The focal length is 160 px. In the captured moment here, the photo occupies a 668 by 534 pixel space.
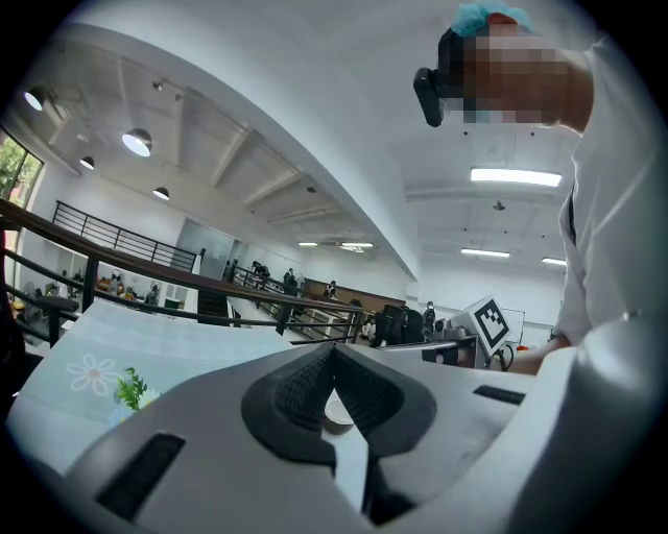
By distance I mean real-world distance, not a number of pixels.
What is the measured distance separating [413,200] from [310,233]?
4.381m

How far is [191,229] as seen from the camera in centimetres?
495.6

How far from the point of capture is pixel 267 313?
3.869m

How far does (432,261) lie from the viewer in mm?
4825

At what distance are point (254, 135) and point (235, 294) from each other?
368.7 cm

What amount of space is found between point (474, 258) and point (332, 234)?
5103mm

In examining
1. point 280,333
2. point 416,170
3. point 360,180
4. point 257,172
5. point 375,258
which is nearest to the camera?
point 280,333

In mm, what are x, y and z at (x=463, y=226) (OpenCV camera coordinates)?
(3390, -1035, 3354)

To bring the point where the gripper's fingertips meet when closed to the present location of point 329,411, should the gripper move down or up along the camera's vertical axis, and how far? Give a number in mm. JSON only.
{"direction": "down", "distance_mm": 348}

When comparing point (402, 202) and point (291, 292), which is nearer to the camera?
point (402, 202)

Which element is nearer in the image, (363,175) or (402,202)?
(363,175)

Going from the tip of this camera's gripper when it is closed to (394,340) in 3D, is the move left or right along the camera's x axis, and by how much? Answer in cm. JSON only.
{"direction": "right", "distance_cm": 79.3}

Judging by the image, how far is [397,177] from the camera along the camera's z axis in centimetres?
268.8

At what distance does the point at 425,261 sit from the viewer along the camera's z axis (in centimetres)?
497.6

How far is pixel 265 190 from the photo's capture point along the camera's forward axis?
4.668m

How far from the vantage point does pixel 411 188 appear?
9.837ft

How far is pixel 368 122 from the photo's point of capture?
179.9cm

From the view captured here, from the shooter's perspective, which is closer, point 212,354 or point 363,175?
point 212,354

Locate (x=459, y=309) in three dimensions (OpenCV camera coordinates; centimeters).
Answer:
(383.5, 130.2, 396.0)

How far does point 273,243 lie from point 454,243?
6.766 meters

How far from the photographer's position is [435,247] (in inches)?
182.23

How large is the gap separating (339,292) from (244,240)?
15.241 ft

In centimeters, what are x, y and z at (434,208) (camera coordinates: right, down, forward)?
(236.1, -136.9, 319.2)

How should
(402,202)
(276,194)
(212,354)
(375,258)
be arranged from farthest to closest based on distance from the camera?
(375,258)
(276,194)
(402,202)
(212,354)

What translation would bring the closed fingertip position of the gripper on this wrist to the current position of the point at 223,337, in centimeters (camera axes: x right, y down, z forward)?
(-54.7, 29.7, 53.8)

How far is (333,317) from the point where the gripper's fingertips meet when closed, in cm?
280.4

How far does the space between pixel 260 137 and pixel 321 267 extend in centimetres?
495.2
